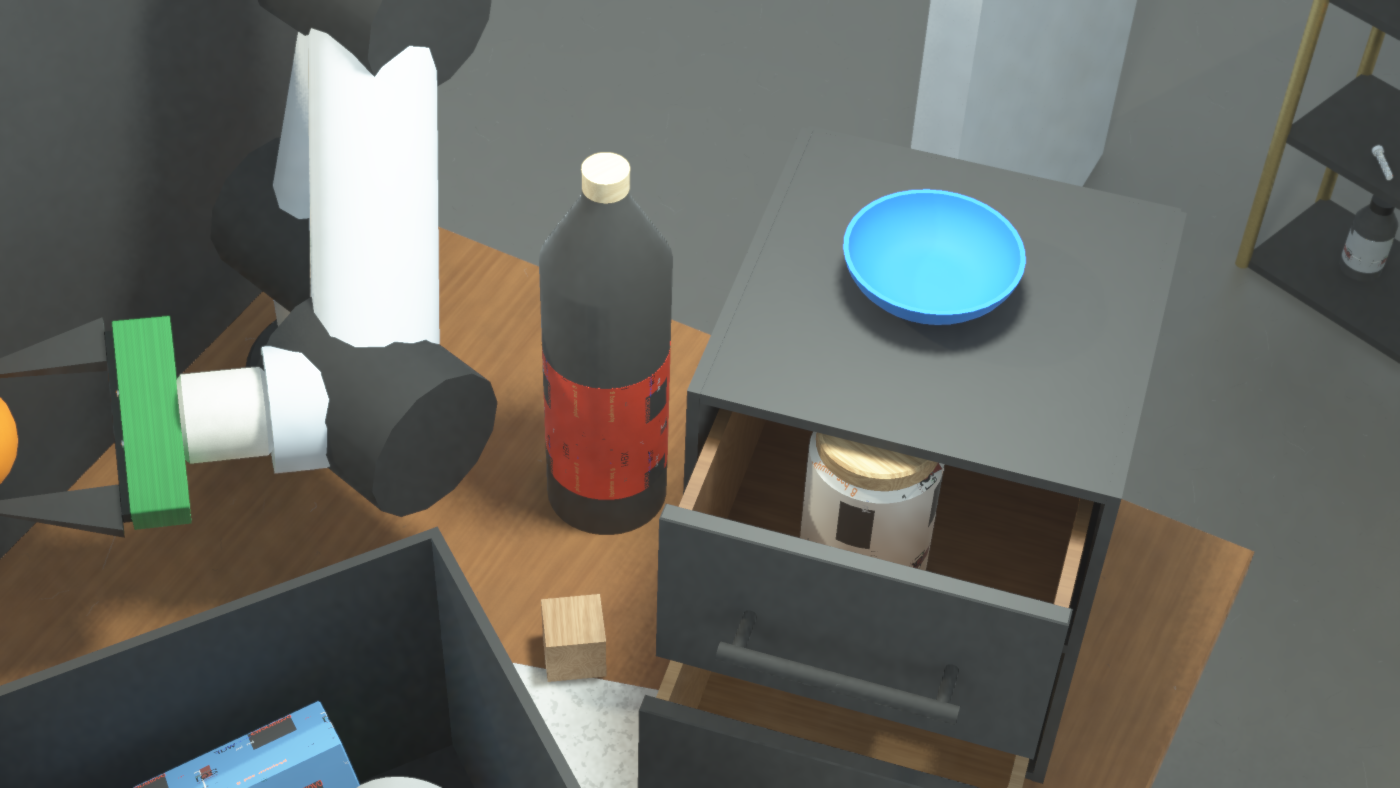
What's the camera depth reading for the spot at x=249, y=507?
1.52 m
How far into the scene is the bottle at x=606, y=356, counting from the camera?
1.38 m
For this image, determine the depth of the bowl at x=933, y=256.
1.29 m
Verify: the spot at x=913, y=668 has smaller depth from the camera than the cube at x=573, y=637. Write 1 for yes and 0 for no.
1
Checking: how far is the spot at x=586, y=628 from my camera right now?
1.41 m
The spot at x=266, y=464 is less than 3 m from camera, true? Write 1 for yes and 0 for no.
1
Depth estimate for the spot at x=529, y=570, please.
1.49 m
